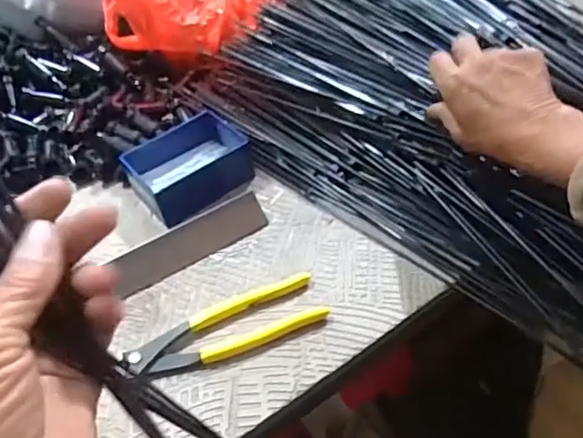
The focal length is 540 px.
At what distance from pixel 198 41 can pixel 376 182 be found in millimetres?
261

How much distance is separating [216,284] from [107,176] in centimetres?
19.1

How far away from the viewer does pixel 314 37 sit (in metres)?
0.577

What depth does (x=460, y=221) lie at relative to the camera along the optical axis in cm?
47.0

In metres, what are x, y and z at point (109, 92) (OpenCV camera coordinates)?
(-0.223, -0.155, 0.680)

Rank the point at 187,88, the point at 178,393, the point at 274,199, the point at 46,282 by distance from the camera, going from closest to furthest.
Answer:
the point at 46,282 → the point at 178,393 → the point at 274,199 → the point at 187,88

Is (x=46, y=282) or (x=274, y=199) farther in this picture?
(x=274, y=199)

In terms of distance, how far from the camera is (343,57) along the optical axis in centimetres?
56.0

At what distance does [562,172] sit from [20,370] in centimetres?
34.1

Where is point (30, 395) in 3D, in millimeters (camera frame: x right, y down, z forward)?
(-86, 59, 180)

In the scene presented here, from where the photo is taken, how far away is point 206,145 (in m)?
0.593

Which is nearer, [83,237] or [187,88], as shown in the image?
[83,237]

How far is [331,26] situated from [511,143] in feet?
0.859

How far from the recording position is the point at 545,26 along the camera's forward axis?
592 millimetres

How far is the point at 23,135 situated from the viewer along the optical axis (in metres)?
0.630

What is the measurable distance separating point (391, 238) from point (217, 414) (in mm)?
216

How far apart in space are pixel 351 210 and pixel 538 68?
0.201 m

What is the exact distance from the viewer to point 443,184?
1.597ft

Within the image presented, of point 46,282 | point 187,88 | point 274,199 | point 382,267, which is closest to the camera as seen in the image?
point 46,282

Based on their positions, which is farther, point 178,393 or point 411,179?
point 411,179

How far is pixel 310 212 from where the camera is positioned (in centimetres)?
52.8

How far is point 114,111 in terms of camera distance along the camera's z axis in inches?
24.88

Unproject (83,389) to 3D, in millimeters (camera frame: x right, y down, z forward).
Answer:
(-84, 69, 218)
